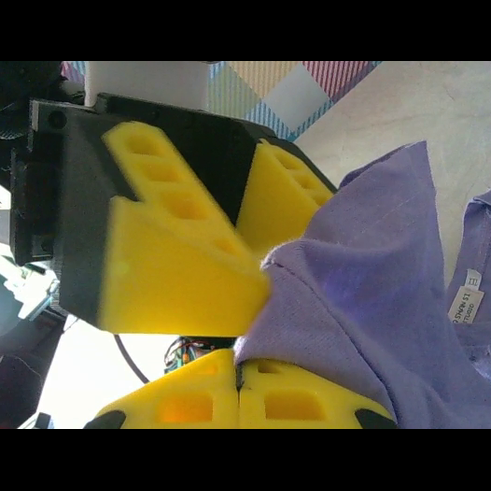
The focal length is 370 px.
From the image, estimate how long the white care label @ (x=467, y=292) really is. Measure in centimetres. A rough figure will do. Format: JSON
{"value_cm": 4}
